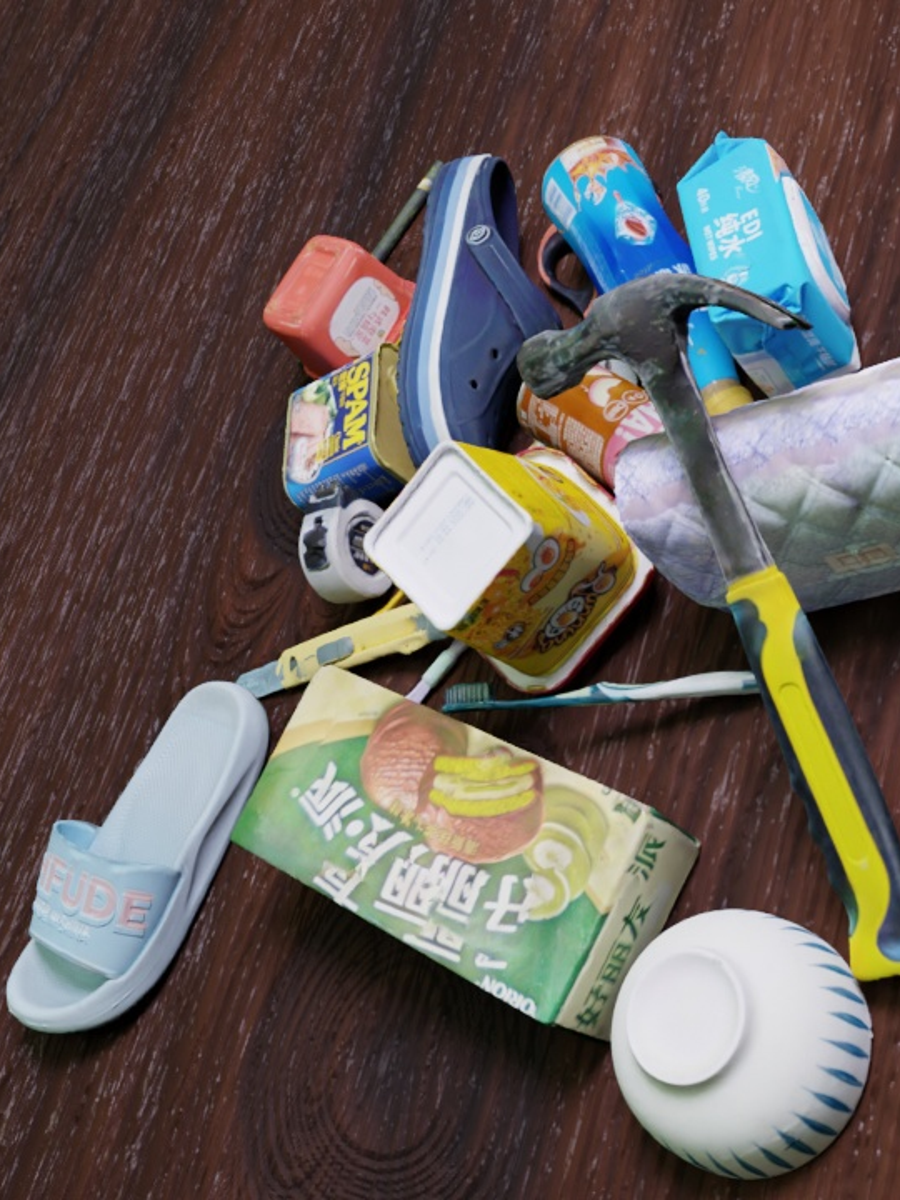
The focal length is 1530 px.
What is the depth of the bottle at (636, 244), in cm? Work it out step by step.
Edges: (571, 143), (719, 414)
Actual size across the line of sight: about 18.1 cm
Apparent size = sqrt((719 - 571)^2 + (414 - 143)^2) = 309 px
Depth = focal length * actual size / apparent size = 1530 * 18.1 / 309 = 89.6 cm
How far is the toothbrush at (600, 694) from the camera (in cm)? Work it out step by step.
Edges: (445, 698), (757, 684)
Actual size across the line of sight: about 16.3 cm
Apparent size = sqrt((757 - 445)^2 + (698 - 684)^2) = 312 px
Depth = focal length * actual size / apparent size = 1530 * 16.3 / 312 = 79.9 cm
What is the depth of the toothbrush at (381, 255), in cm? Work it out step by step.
Edges: (442, 166), (334, 344)
Actual size across the line of sight: about 15.3 cm
Apparent size = sqrt((442 - 334)^2 + (344 - 166)^2) = 208 px
Depth = focal length * actual size / apparent size = 1530 * 15.3 / 208 = 112.5 cm
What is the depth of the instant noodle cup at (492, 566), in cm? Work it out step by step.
Edges: (416, 471), (608, 631)
Actual size across the line of sight: about 13.4 cm
Apparent size = sqrt((608 - 416)^2 + (631 - 471)^2) = 250 px
Depth = focal length * actual size / apparent size = 1530 * 13.4 / 250 = 82.0 cm
